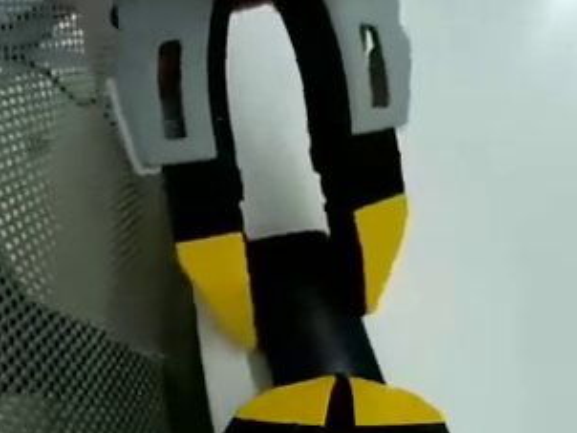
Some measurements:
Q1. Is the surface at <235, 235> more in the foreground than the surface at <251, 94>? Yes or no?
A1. yes

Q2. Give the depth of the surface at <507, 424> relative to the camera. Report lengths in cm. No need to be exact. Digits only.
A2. 13

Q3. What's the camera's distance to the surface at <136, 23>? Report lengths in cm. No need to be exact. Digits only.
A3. 9

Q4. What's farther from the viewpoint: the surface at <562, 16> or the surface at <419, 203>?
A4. surface at <562, 16>

